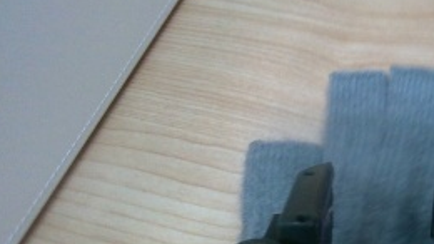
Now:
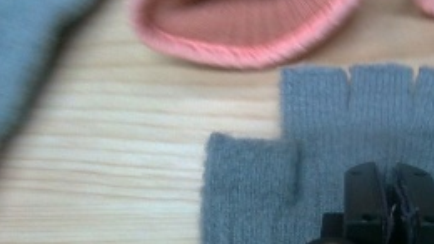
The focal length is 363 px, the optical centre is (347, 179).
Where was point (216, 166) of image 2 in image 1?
moved
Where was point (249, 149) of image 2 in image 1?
moved
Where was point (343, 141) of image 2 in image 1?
moved
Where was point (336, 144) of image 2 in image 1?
moved
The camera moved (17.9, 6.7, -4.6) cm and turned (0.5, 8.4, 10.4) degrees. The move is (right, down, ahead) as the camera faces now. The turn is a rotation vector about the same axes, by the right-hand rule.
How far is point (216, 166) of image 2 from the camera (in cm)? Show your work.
Same point in image 1: it moved, so can't triangulate
Estimated depth ≈ 13.0 cm
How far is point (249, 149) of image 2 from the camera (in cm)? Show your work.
Same point in image 1: it moved, so can't triangulate
Estimated depth ≈ 12.7 cm
